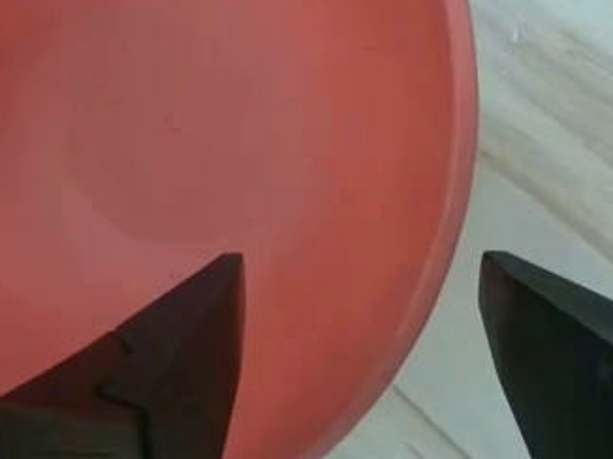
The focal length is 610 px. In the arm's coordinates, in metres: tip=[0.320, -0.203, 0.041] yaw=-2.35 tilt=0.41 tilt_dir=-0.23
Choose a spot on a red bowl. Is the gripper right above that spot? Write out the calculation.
Red bowl: at (87, 55)
Where the gripper would land: (390, 238)
Offset right in the picture ≈ -0.077 m
Offset up in the picture ≈ 0.048 m
Picture right, in the arm's axes = (cos(yaw), sin(yaw)) = (cos(-2.35), sin(-2.35)) = (-0.703, -0.711)
Picture up, in the arm's axes = (-sin(yaw), cos(yaw)) = (0.711, -0.703)
Move = offset right × picture right + offset up × picture up = -0.077 × (-0.703, -0.711) + 0.048 × (0.711, -0.703) = (0.088, 0.021) m
Goal = tip + move = (0.320, -0.203) + (0.088, 0.021) = (0.408, -0.182) m
Distance to move = √(0.088² + 0.021²) = 0.090 m
Lined up (within 0.02 m)? 0.090 ≥ 0.02, so no
